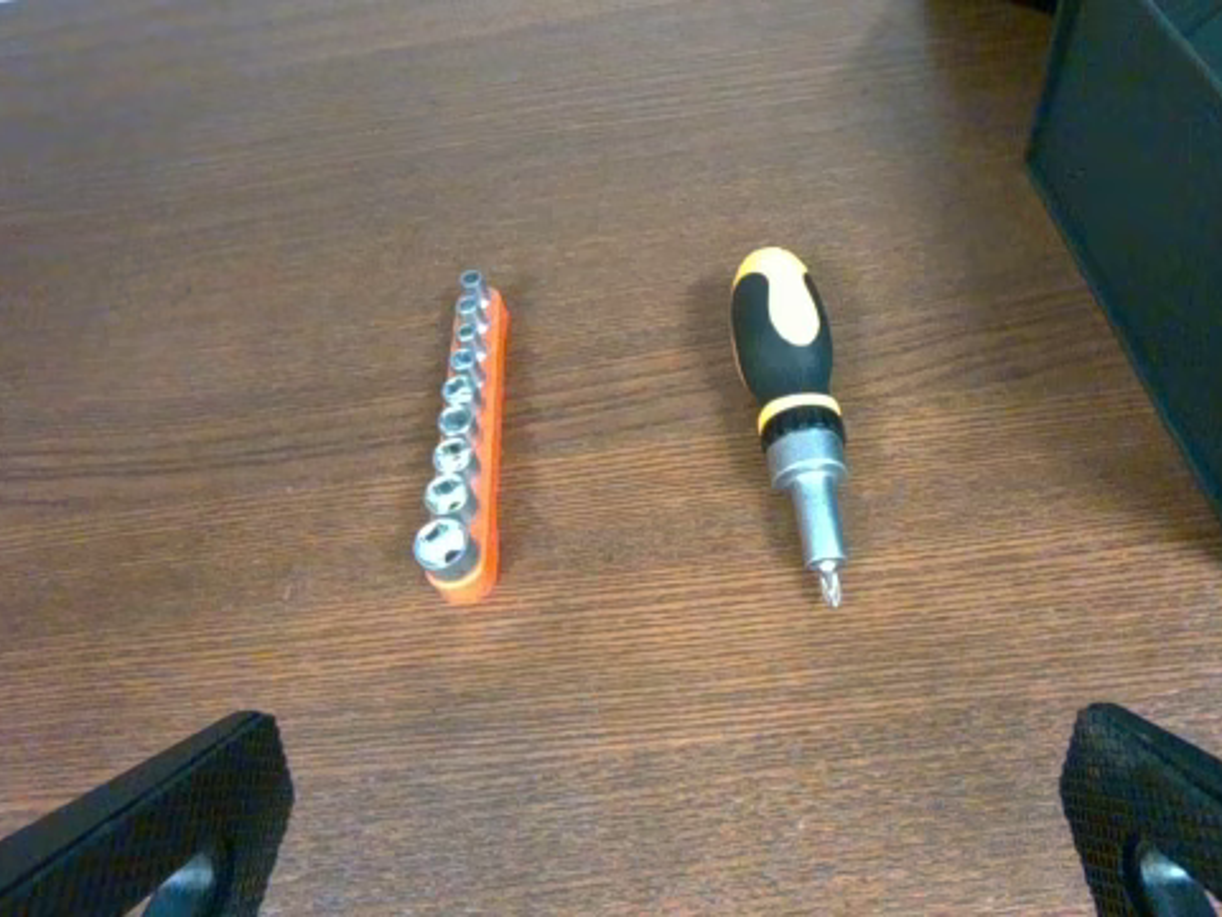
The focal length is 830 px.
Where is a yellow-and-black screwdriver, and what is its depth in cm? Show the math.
Location: (777, 317)
Endpoints: (761, 433), (839, 420)
Apparent span = sqrt((839 - 761)^2 + (433 - 420)^2) = 79 px
Physical span: about 2.2 cm
Depth = focal length * physical span / apparent span = 830 * 2.2 / 79 = 23.1 cm
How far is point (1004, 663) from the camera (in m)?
0.211
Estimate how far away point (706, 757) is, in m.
0.207
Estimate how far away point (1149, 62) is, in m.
0.227
